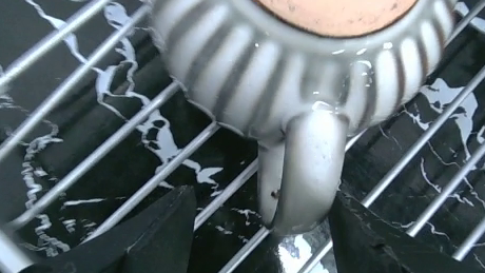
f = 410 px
sideways offset the cup @ 299,47 vs gripper
Report lengths in cm. No need to be exact. Just about 1 centimetre right.
